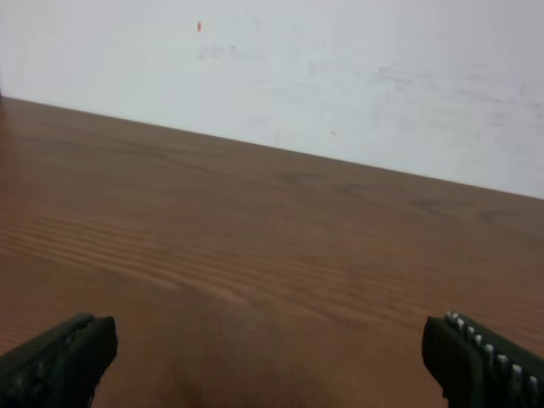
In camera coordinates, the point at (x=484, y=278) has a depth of 0.400m.
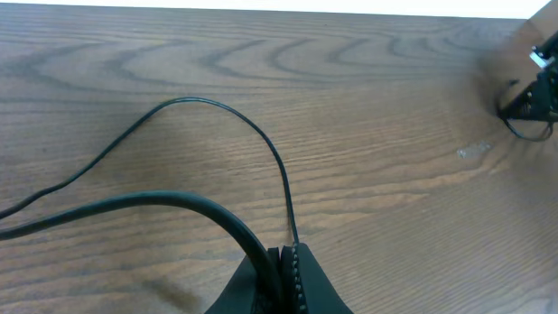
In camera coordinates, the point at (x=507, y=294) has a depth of 0.372m.
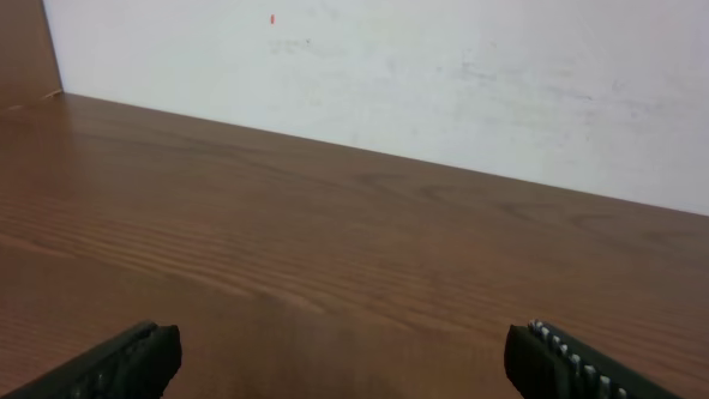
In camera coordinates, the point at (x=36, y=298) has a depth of 0.284m.
